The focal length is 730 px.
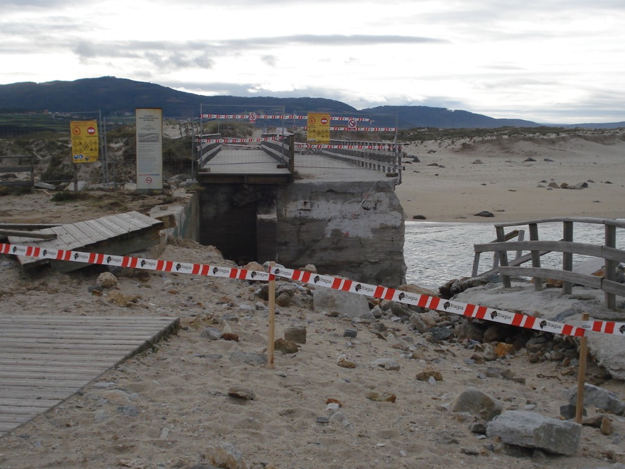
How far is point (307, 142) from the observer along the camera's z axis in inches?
924

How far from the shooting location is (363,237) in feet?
58.7

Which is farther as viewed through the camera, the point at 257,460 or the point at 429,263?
the point at 429,263

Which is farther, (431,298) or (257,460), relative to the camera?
(431,298)

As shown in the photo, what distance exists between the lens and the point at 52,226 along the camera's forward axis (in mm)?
10738

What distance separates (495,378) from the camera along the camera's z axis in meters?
7.29

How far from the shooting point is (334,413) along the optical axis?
216 inches

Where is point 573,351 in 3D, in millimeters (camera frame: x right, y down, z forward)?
(2862, 1278, 7972)

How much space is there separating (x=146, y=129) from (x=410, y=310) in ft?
27.9

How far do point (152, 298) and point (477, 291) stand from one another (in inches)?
203

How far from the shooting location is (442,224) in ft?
90.9

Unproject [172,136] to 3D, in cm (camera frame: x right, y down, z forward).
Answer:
(-760, -532, 3946)

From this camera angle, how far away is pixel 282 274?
6.79 metres

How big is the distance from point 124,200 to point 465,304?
1059 cm

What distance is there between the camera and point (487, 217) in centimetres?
2843

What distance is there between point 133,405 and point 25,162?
27.3 meters

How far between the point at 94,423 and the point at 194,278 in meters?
5.15

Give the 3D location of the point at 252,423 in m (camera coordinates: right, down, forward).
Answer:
(-0.42, 1.32, 5.14)

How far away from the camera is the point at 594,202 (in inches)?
1262

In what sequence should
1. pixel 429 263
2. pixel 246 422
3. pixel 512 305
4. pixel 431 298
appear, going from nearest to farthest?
pixel 246 422, pixel 431 298, pixel 512 305, pixel 429 263

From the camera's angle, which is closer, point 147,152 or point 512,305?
point 512,305

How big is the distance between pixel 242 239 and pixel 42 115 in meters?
11.0

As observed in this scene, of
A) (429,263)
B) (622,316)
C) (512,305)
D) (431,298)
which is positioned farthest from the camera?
(429,263)
